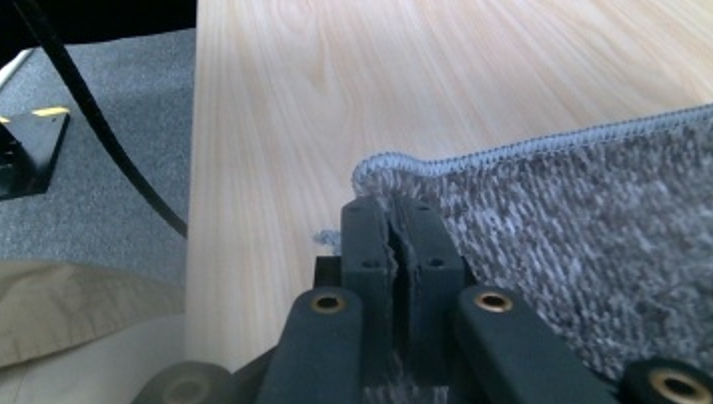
Tell me how far into the scene the surface at (239, 3) sits, measured from the camera. 31.8 cm.
Tell me how far into the scene the surface at (271, 339) sits, measured from the camera. 15.9 cm.
Tell me how far into the scene the surface at (501, 141) sits, measured from the camera. 21.5 cm.
Tell me how far into the scene the surface at (167, 177) sits, measured from the camera. 112.1 cm.
Tell me how far into the scene the surface at (225, 185) sits, measured from the camera. 20.7 cm.
Tell me how far into the scene the surface at (177, 17) sits, measured from the camera. 123.1 cm.
The surface at (149, 151) — depth? 118.6 cm.
